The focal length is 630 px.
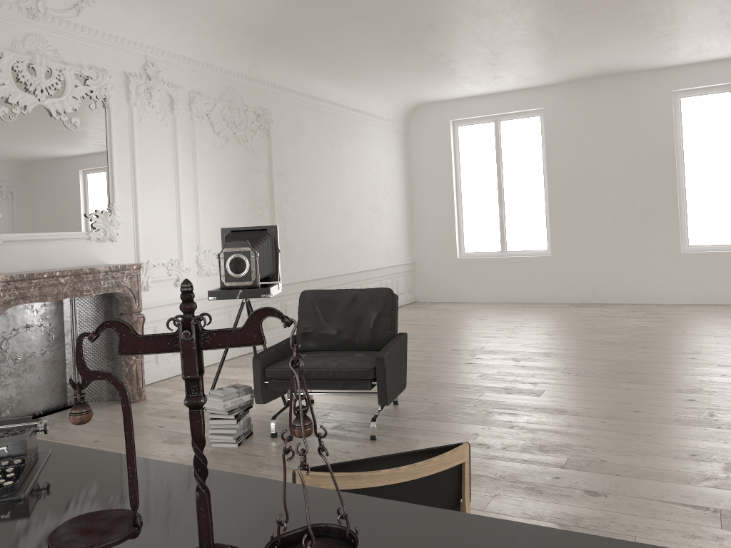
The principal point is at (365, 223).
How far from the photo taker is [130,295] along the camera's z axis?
562cm

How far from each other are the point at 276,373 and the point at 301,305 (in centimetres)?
91

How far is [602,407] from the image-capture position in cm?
479

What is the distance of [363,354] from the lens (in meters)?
4.69

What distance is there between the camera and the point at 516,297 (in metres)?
11.4

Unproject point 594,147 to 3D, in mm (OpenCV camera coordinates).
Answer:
(3903, -1300, 10764)

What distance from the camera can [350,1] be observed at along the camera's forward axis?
6.55 metres

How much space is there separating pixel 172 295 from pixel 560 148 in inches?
286

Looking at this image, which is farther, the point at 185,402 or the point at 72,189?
the point at 72,189

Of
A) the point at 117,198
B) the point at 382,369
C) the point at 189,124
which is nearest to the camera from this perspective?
the point at 382,369

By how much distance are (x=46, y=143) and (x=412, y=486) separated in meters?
4.85

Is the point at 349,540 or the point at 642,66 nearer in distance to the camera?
the point at 349,540

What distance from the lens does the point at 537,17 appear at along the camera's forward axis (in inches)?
290

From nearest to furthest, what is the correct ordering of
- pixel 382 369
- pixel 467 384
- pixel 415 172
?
pixel 382 369, pixel 467 384, pixel 415 172

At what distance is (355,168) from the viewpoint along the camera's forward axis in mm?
10419

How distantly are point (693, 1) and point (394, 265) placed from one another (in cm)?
630

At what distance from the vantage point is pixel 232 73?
770 centimetres

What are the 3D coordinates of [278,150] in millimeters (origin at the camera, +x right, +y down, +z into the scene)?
(-1173, -983, 8536)

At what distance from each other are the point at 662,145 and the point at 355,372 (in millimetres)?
8059

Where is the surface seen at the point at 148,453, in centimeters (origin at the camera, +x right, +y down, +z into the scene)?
(-147, 156, 428)

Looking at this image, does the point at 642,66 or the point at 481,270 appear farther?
the point at 481,270

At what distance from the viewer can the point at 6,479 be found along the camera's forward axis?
4.80 ft

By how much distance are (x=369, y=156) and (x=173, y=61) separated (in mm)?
4624
